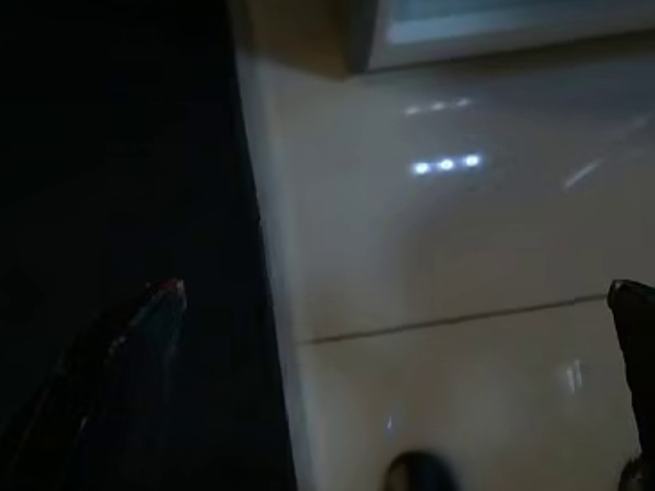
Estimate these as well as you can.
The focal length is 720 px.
[request] Give me the depth of pixel column 268, row 411.
[a] 132.2 cm [b] 61.8 cm
[reply] b
[request] Checking: how far is pixel column 282, row 359 from pixel column 630, row 289?
[a] 79.0 cm [b] 53.2 cm
[reply] b
[request] How far is pixel column 277, row 425 from pixel column 646, row 380?
[a] 54.2 cm [b] 26.1 cm
[reply] a
